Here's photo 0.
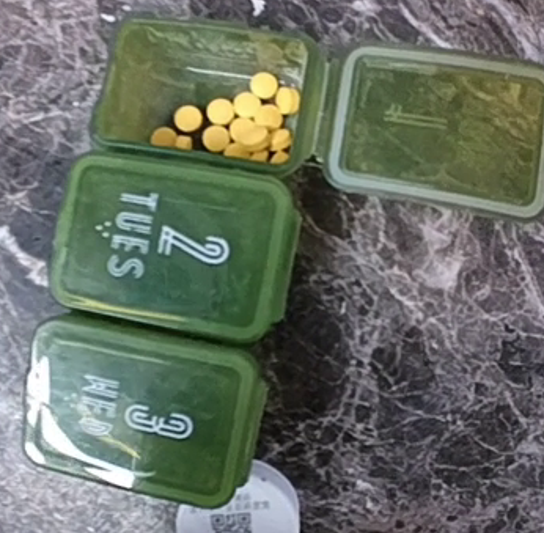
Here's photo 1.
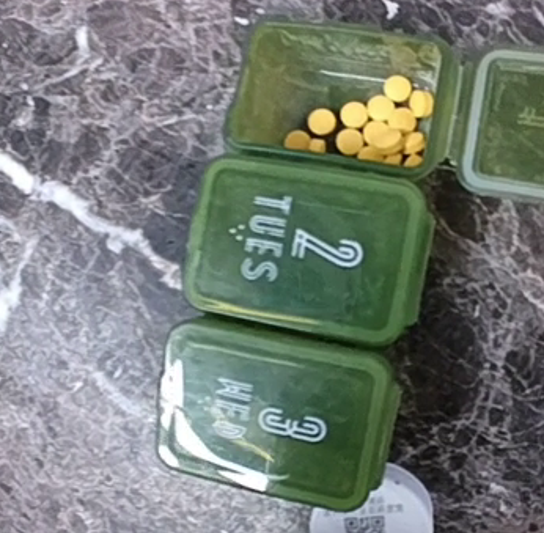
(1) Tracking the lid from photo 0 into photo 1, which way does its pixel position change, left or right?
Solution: right
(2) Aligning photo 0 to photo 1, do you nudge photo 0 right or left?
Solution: right
